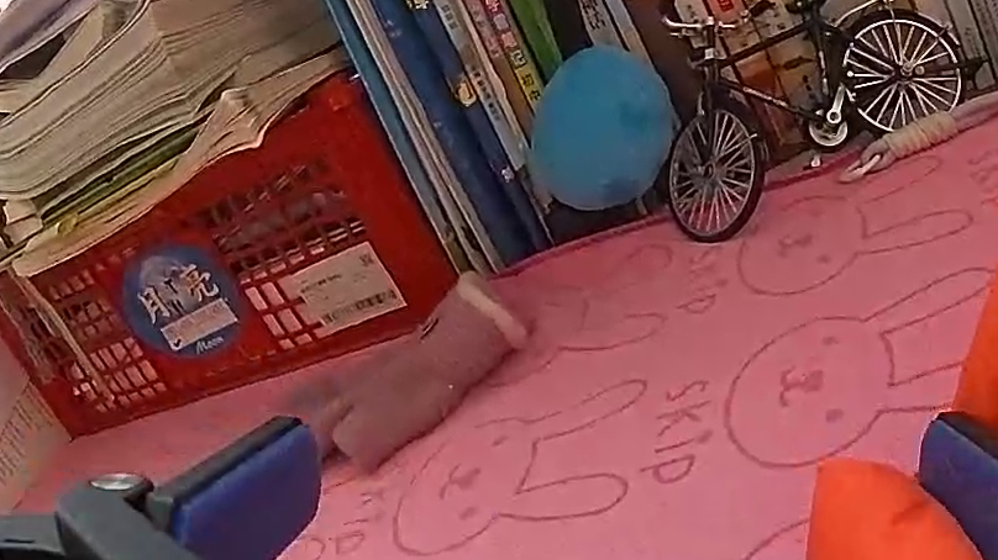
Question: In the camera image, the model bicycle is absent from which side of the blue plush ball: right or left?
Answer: left

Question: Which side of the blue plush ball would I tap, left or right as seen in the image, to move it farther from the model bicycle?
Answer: right

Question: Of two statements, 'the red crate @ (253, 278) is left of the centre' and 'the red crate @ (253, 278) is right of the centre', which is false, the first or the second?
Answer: the second

